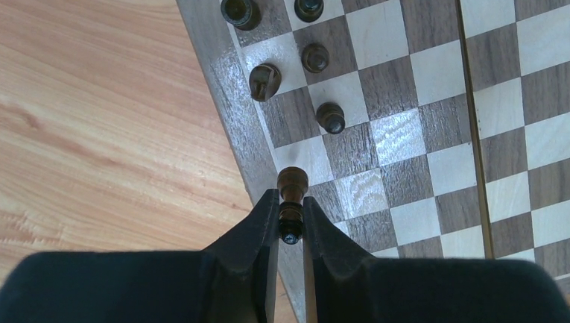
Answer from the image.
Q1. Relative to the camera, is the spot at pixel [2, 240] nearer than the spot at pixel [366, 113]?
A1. No.

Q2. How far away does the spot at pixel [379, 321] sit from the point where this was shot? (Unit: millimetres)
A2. 31mm.

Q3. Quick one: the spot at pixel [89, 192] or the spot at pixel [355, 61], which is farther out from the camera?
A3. The spot at pixel [89, 192].

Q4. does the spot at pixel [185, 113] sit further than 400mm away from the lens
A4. No.

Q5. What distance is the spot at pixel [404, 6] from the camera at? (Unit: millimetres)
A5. 170mm.

